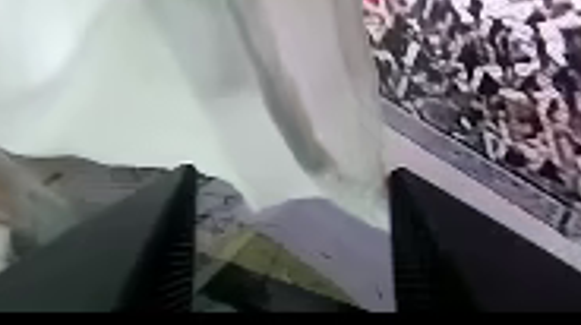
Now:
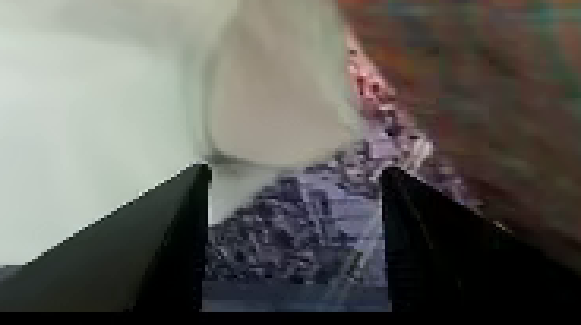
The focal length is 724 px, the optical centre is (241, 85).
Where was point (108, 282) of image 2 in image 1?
on the gripper
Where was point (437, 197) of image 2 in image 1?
on the gripper
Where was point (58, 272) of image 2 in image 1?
on the gripper
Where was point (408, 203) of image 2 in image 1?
on the gripper
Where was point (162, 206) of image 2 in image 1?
on the gripper
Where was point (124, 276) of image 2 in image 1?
on the gripper
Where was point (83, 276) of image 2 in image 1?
on the gripper
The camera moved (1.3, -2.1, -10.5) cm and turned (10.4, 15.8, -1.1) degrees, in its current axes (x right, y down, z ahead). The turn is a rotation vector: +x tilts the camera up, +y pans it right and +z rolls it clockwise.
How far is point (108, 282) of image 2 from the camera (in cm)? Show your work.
Same point in image 1: it moves with the camera, so can't triangulate
Estimated depth ≈ 11.6 cm
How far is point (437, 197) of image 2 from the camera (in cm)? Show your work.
Same point in image 1: it moves with the camera, so can't triangulate
Estimated depth ≈ 15.3 cm
